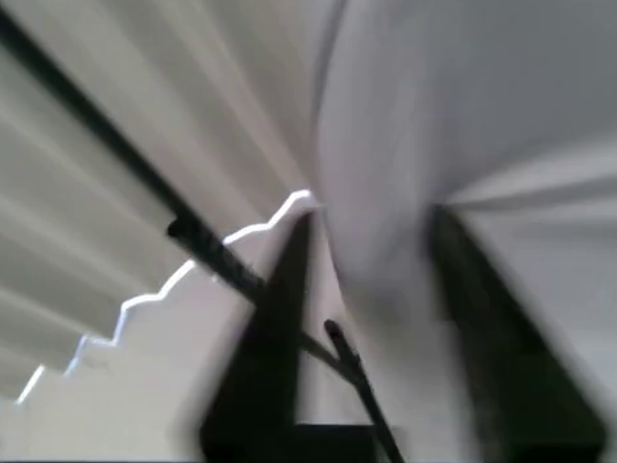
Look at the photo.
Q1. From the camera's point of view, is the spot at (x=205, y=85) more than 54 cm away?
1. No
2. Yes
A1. 2. Yes

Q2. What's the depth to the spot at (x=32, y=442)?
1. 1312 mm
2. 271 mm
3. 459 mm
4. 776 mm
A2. 1. 1312 mm

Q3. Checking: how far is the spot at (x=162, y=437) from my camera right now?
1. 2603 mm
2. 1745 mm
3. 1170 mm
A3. 3. 1170 mm

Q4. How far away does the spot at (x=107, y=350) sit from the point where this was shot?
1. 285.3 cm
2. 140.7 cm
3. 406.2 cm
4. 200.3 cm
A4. 2. 140.7 cm

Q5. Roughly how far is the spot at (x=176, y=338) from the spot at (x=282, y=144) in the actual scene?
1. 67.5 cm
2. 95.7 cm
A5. 1. 67.5 cm

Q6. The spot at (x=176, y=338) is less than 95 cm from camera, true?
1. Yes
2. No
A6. 2. No

